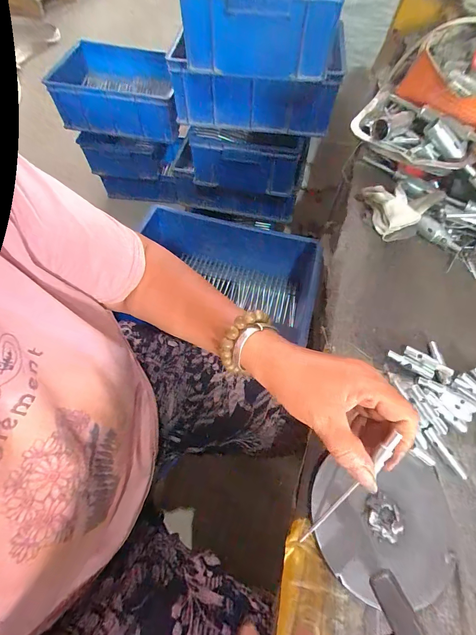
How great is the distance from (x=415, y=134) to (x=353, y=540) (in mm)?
531

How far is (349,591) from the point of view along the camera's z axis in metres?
0.257

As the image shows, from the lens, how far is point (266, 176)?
839mm

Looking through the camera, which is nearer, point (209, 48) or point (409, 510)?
point (409, 510)

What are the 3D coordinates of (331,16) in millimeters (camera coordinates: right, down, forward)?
(156, -502, 522)

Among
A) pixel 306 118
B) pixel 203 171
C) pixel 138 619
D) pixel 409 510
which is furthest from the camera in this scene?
pixel 203 171

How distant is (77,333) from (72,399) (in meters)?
0.058

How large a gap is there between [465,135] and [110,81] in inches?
43.54

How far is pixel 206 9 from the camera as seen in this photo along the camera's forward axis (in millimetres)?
537

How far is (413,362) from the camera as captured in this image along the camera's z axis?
1.136 ft

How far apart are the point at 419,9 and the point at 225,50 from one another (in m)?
0.333

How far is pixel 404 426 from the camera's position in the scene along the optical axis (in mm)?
240

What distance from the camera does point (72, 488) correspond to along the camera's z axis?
10.38 inches

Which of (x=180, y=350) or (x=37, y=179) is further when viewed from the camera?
(x=180, y=350)

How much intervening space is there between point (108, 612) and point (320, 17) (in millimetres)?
882

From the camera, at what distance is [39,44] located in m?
1.767

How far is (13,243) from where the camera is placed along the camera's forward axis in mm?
222

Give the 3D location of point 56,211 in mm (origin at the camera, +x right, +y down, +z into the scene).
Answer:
(-148, -87, 254)

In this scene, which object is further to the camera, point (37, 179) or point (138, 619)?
point (138, 619)

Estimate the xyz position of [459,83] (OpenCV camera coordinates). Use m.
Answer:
(0.295, -0.312, 0.416)

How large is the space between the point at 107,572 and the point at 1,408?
0.275 metres

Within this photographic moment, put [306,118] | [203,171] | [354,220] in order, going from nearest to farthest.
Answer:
1. [354,220]
2. [306,118]
3. [203,171]

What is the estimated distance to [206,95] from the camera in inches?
27.91
